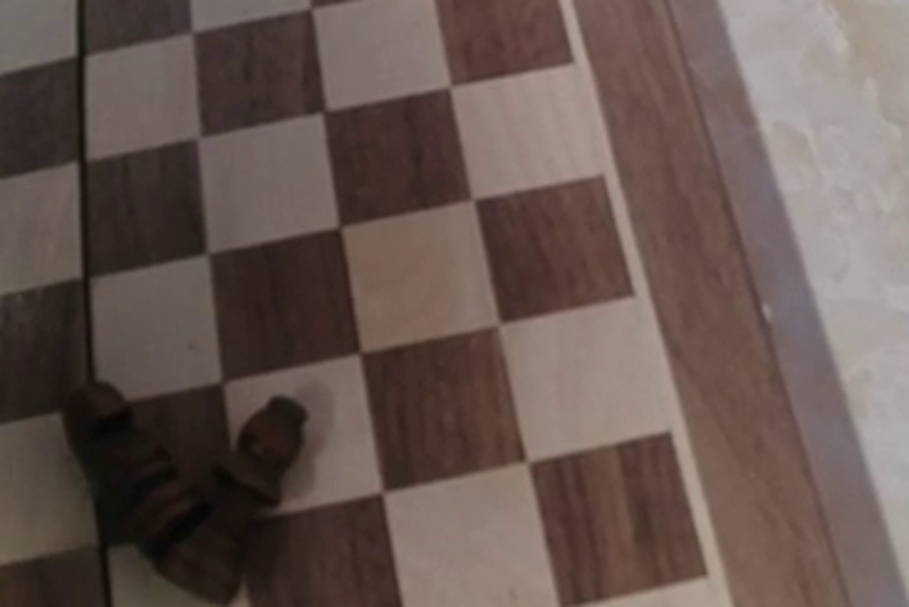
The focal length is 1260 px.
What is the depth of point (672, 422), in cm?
25.6
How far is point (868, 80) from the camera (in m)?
0.323
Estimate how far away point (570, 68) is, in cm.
29.5
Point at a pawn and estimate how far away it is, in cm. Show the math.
Location: (206, 563)
Opposite edges: (189, 589), (303, 409)
Apparent size = √((303 - 189)² + (589 - 409)²) = 213 px
Actual size ≈ 4.2 cm
Distance = focal length × actual size / apparent size = 1260 × 4.2 / 213 = 24.8 cm
